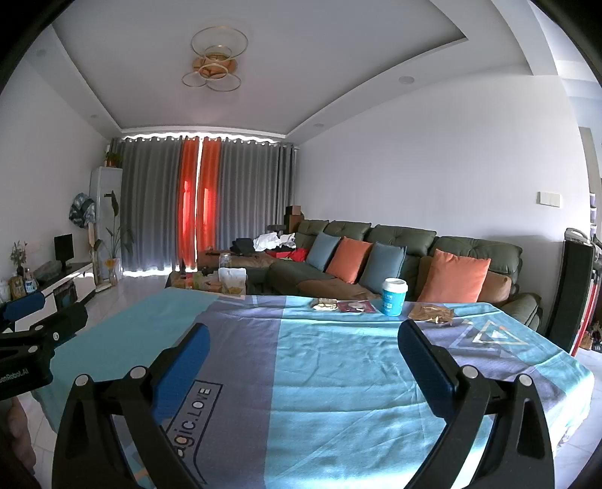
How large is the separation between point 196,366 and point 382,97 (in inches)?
115.12

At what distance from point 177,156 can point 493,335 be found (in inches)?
168.99

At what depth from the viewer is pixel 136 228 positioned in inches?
122.44

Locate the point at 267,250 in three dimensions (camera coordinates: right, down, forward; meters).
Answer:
(-0.507, -0.156, 3.259)

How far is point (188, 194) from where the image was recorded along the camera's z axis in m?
3.439

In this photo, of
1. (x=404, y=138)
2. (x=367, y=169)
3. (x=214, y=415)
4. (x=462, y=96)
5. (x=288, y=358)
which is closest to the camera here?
(x=214, y=415)

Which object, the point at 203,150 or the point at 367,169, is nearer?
the point at 367,169

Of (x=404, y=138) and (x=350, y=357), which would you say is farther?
(x=404, y=138)

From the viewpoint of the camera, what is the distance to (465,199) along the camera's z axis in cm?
146.7

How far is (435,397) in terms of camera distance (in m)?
0.064

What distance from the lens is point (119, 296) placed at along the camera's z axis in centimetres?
224.9

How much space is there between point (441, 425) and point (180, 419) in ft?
0.904

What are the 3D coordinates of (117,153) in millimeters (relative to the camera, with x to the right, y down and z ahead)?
(-3148, -1831, 2644)

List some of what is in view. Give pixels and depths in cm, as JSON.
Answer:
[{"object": "crumpled pale wrapper", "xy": [324, 304], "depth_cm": 52.9}, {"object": "crinkled brown snack packet", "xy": [431, 313], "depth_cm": 45.1}, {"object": "white lid", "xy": [394, 285], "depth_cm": 47.2}, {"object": "flat dark red wrapper", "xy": [356, 307], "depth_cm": 52.0}]

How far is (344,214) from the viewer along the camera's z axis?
9.635 ft

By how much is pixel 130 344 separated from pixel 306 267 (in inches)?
88.02

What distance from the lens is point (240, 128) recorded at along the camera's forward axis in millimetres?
3383

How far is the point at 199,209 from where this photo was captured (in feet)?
11.710
